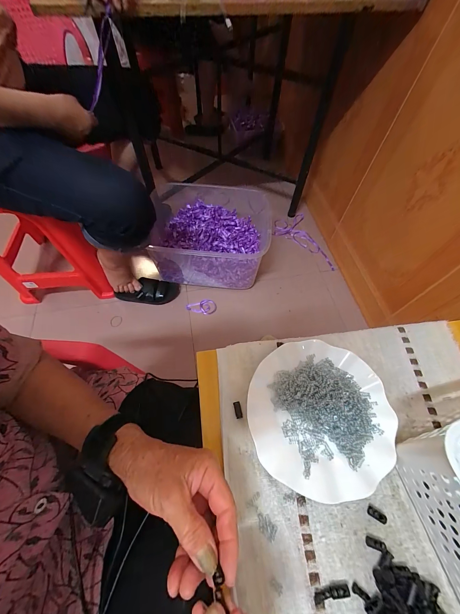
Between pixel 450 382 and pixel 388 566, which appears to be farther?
pixel 450 382

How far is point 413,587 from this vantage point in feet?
0.775

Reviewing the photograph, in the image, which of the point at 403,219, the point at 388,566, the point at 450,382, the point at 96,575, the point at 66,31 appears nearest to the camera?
the point at 388,566

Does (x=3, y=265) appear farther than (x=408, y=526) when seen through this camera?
Yes

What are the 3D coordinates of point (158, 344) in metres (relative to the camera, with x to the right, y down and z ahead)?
(-0.269, 0.139, 0.896)

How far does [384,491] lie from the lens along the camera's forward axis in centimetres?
28.4

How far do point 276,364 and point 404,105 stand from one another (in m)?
0.796

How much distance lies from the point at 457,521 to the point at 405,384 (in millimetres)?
160

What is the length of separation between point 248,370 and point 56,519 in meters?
0.267

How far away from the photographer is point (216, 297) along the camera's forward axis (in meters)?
0.962

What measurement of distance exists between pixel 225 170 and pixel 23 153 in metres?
0.848

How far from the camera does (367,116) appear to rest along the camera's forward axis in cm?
83.9

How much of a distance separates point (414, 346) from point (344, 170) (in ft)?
3.044

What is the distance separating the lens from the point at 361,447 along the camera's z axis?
291 millimetres

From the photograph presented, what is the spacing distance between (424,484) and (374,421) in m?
0.070

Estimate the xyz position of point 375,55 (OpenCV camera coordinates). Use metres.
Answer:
(0.462, -0.800, 0.757)

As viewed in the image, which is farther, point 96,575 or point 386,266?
point 386,266

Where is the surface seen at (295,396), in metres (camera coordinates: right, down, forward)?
(0.088, 0.120, 0.321)

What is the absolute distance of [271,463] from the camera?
0.282m

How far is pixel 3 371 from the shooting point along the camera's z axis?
0.262m

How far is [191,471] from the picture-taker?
8.86 inches

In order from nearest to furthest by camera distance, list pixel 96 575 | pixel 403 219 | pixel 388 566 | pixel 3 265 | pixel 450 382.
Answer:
pixel 388 566 → pixel 96 575 → pixel 450 382 → pixel 403 219 → pixel 3 265

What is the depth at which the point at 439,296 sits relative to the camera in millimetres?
626
